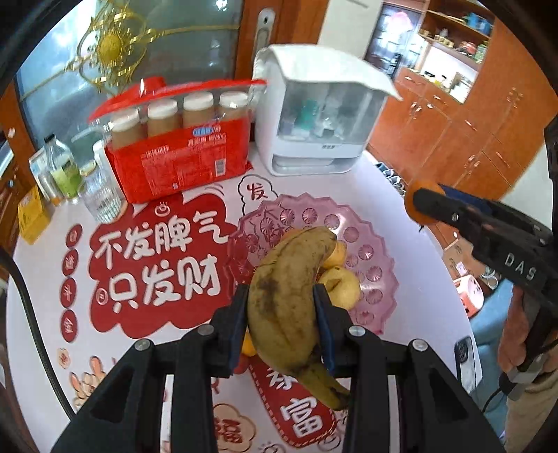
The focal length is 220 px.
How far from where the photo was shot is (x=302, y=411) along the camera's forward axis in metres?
0.242

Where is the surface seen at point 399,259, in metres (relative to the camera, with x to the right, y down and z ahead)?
(0.275, 0.051, 0.426)

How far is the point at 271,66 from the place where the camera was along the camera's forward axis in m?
0.312

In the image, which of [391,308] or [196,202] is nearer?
[391,308]

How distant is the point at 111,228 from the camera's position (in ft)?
1.145

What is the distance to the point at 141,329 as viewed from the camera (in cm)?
26.8

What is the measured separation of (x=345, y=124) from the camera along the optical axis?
0.412m

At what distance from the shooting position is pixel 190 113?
30.3cm

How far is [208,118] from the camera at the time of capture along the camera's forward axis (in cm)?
32.7

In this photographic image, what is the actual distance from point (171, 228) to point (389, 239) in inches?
18.48

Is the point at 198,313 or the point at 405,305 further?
the point at 405,305

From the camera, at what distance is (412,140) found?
4.937ft

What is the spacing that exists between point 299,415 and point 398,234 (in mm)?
442

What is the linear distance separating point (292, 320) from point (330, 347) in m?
0.024

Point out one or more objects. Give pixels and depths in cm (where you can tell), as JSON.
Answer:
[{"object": "small yellow-orange fruit", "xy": [248, 347]}, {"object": "pink plate", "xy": [376, 251], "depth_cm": 35.4}, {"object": "tablecloth", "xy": [52, 279]}, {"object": "spotted banana", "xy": [291, 296], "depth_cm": 9.8}]

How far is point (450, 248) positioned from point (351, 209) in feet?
4.868

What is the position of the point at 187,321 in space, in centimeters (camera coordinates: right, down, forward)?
(-14.0, 13.2, 29.3)

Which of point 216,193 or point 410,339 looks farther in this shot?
point 216,193
